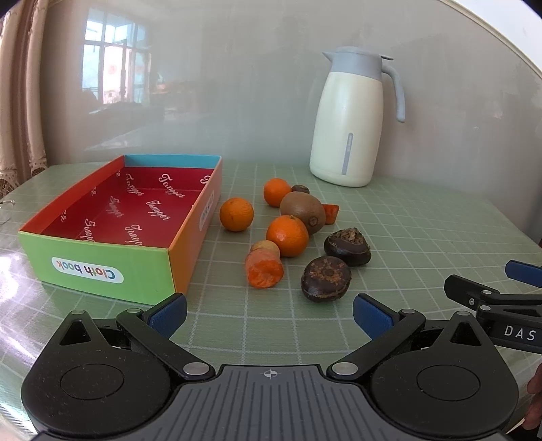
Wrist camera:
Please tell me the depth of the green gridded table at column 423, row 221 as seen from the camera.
I'd say 0.362 m.

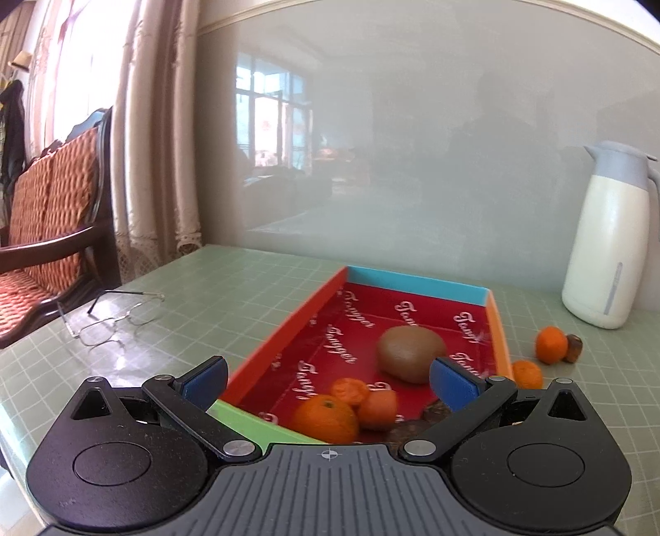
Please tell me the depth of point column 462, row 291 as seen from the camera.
I'd say 0.306 m.

